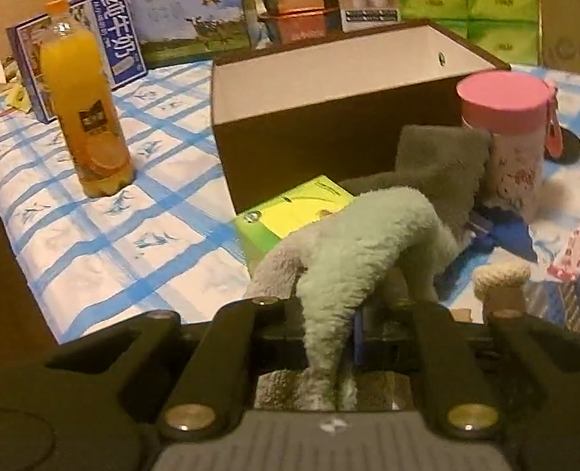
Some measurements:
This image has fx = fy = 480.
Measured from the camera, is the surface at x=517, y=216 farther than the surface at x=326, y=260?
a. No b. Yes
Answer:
b
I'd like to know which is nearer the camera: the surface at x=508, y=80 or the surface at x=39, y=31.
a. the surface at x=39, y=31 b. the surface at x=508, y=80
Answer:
b
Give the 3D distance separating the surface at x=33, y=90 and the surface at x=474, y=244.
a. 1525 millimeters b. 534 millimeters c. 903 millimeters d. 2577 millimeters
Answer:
c
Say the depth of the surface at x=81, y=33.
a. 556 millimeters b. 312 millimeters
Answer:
a
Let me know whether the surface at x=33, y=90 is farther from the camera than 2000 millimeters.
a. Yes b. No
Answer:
b
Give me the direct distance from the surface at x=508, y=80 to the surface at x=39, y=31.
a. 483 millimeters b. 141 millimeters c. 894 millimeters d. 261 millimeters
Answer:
c
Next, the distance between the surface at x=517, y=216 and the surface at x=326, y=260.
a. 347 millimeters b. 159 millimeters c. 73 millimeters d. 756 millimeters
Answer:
a
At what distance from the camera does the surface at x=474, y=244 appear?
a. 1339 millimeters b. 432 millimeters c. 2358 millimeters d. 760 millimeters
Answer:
b
